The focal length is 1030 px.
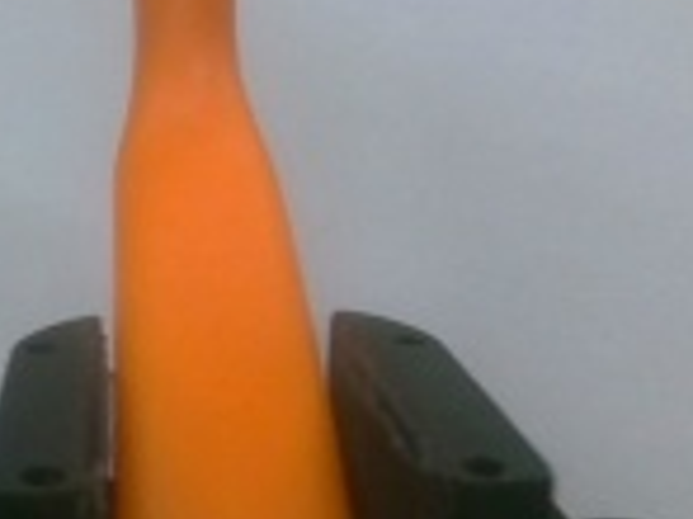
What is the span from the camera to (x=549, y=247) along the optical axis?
24.0cm

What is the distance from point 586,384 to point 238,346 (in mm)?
129

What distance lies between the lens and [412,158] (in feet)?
0.844

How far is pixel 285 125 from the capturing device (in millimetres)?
262

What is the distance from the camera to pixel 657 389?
211 mm

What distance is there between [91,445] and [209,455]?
0.011m

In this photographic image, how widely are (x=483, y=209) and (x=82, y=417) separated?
0.172m

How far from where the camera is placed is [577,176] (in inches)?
10.24

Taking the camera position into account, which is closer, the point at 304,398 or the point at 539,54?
the point at 304,398

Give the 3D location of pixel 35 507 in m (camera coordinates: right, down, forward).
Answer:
(-0.023, 0.018, 0.071)

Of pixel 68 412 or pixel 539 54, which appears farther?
pixel 539 54

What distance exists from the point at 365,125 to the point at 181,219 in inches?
6.56

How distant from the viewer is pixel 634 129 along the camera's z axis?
0.916 ft

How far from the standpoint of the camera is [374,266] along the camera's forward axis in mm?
226

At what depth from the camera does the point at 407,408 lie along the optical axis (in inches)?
3.47

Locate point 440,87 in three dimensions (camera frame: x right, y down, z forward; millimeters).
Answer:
(23, -44, 283)

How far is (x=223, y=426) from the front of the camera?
88mm

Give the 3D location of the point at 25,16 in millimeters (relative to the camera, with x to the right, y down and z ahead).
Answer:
(-91, -70, 286)

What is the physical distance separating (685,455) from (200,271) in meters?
0.130

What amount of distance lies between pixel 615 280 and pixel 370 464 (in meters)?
0.156
